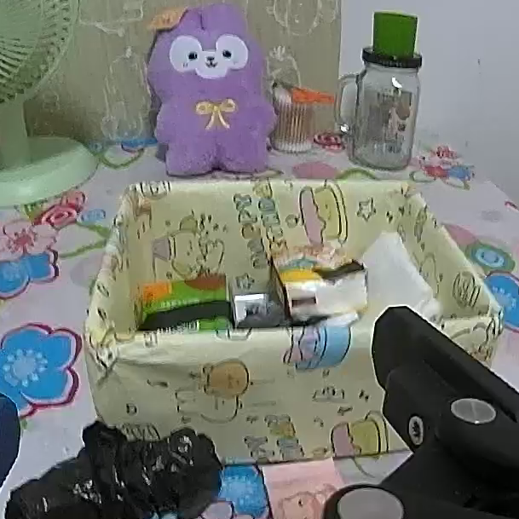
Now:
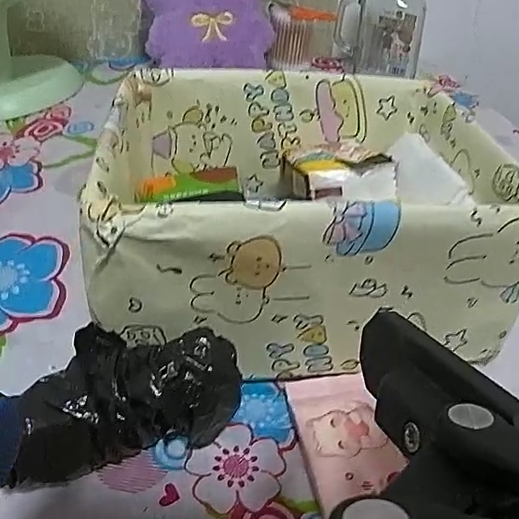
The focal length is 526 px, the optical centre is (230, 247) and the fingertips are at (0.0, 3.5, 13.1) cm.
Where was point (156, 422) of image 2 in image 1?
[149, 502]
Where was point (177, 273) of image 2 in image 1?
[164, 386]
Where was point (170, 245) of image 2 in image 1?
[156, 366]
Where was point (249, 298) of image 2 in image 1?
[225, 404]
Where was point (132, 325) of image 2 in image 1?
[130, 423]
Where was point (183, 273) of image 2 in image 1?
[169, 386]
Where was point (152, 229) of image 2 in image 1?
[141, 355]
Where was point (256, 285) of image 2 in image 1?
[230, 394]
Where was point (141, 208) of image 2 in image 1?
[132, 337]
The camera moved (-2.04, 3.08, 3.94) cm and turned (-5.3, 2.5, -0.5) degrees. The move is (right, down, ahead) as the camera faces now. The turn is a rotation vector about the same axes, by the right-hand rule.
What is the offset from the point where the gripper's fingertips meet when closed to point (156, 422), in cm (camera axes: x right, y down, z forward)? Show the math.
Match in image 1: (149, 502)
Lens distortion: too large to triangulate
Depth ≈ 19.0 cm
Right of the camera ≈ -2.8 cm
Down from the camera ≈ 6.6 cm
Offset = (right, down, depth) - fingertips = (-2.8, 6.6, 19.0) - (0.0, 3.5, 13.1) = (-2.8, 3.1, 5.9) cm
Between the fingers? no
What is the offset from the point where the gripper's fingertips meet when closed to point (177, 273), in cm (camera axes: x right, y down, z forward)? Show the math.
Match in image 1: (164, 386)
Lens distortion: too large to triangulate
Depth ≈ 19.1 cm
Right of the camera = (x - centre x) × depth / focal length = (177 - 230) × 19.1 / 526 = -1.9 cm
Down from the camera = (y - centre y) × depth / focal length = (273 - 247) × 19.1 / 526 = 0.9 cm
Offset = (right, down, depth) - fingertips = (-1.9, 0.9, 19.1) - (0.0, 3.5, 13.1) = (-1.9, -2.6, 6.0) cm
Between the fingers? no
